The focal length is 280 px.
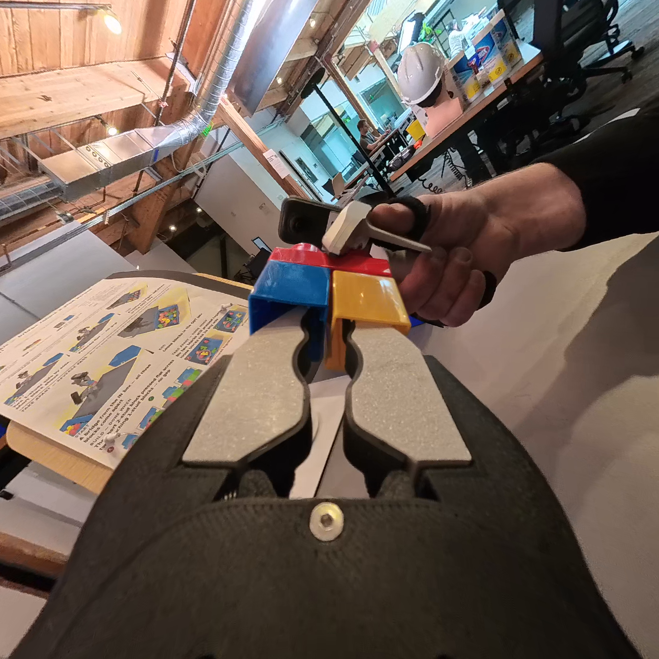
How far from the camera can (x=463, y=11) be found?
14.690ft

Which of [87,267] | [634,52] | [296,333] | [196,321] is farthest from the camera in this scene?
[87,267]

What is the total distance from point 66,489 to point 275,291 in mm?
4106

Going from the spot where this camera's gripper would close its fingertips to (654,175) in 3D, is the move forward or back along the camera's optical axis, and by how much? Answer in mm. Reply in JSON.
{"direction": "forward", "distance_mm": 79}

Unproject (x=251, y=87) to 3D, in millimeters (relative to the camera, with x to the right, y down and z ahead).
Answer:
(-1099, -3417, 3908)

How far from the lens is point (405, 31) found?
271.0 cm

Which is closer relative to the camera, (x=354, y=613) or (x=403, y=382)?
(x=354, y=613)

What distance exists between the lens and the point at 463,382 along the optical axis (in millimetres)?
310

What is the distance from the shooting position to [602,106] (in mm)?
1921

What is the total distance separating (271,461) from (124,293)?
0.57 metres

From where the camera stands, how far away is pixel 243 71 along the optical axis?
3809 mm

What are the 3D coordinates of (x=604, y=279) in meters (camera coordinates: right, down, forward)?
(0.275, -0.050, 0.277)

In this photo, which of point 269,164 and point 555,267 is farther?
point 269,164

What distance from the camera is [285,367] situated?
0.291ft

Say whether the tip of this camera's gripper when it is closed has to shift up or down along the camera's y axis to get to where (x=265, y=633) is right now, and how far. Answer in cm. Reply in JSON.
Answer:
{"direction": "down", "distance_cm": 5.2}

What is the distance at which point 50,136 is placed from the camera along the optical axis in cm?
310.9

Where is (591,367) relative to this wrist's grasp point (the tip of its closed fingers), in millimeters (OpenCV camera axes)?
(221, 42, 90)

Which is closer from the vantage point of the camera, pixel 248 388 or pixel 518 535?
pixel 518 535

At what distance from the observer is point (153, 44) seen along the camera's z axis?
10.775 ft

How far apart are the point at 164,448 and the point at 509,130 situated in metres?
2.40

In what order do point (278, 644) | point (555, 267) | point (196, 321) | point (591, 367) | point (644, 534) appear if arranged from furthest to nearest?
point (196, 321)
point (555, 267)
point (591, 367)
point (644, 534)
point (278, 644)

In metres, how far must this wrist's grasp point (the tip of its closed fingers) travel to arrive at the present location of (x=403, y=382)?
0.07

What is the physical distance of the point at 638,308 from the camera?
0.24 meters

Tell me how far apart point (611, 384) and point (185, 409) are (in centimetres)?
29.5

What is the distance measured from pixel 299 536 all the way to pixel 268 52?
16.676 ft

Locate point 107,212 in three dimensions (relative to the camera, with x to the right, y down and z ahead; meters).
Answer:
(-3.261, -1.715, 4.056)

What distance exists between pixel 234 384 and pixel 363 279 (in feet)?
0.25
